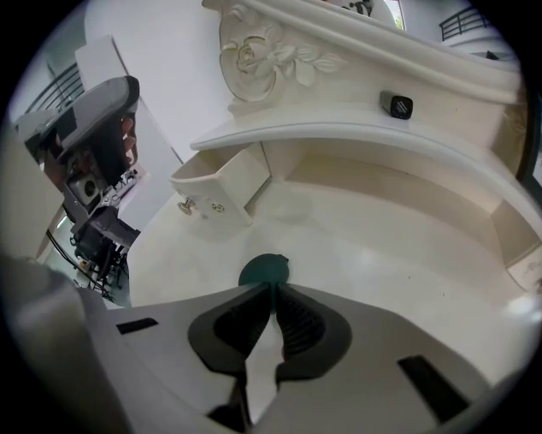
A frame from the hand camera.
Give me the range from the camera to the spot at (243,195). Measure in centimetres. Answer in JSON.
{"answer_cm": 15.4}
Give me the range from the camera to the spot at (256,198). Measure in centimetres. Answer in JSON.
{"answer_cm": 19.0}
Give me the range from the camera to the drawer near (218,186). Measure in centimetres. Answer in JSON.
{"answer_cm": 11.3}
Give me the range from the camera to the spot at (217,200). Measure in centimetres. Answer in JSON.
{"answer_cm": 13.0}
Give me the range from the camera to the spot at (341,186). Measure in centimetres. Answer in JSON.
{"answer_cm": 15.9}
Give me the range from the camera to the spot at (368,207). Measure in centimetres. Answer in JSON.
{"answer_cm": 12.8}
